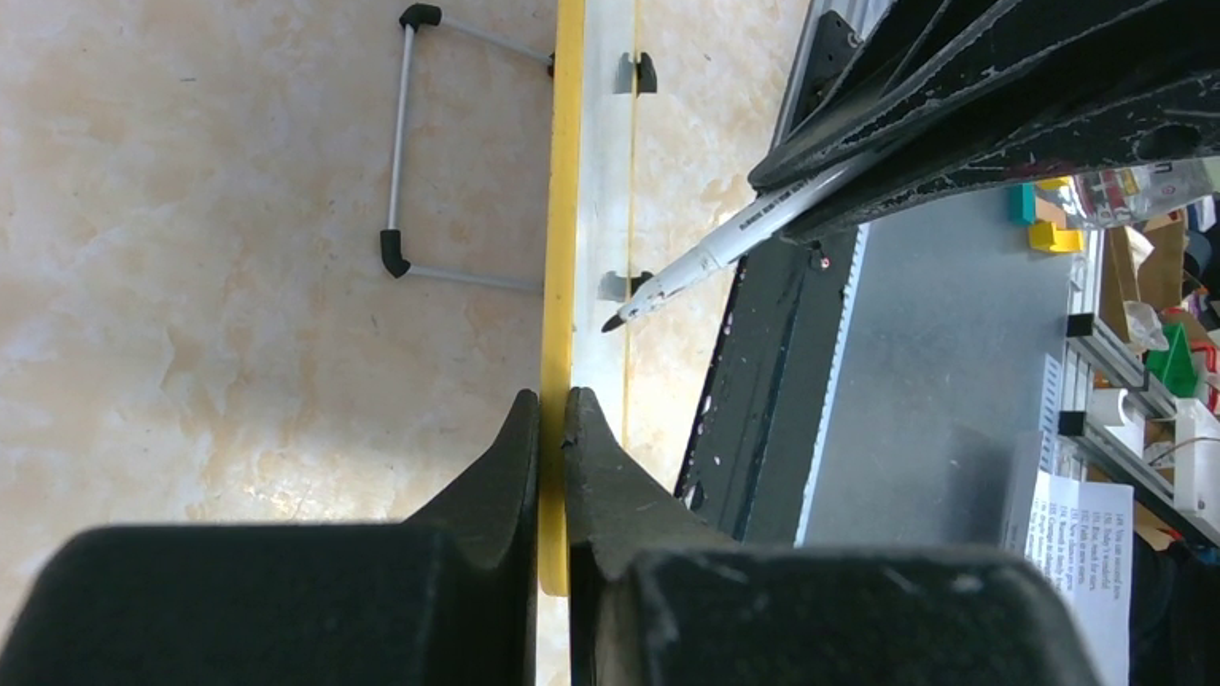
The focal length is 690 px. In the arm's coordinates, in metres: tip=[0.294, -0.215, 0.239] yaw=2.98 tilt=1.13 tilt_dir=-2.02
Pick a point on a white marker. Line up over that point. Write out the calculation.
White marker: at (777, 206)
Where the gripper would land: (325, 425)
Error right in the picture ≈ 0.055 m
Error up in the picture ≈ 0.052 m
Picture right, in the arm's axes = (cos(yaw), sin(yaw)) = (cos(2.98), sin(2.98)) = (-0.987, 0.161)
Picture up, in the arm's axes = (-sin(yaw), cos(yaw)) = (-0.161, -0.987)
Move = error right × picture right + error up × picture up = 0.055 × (-0.987, 0.161) + 0.052 × (-0.161, -0.987) = (-0.063, -0.042) m
Goal = tip + move = (0.294, -0.215) + (-0.063, -0.042) = (0.231, -0.257) m
Distance to move = √((-0.063)² + (-0.042)²) = 0.076 m
Lined up before moving (within 0.02 m)? 0.076 ≥ 0.02, so no
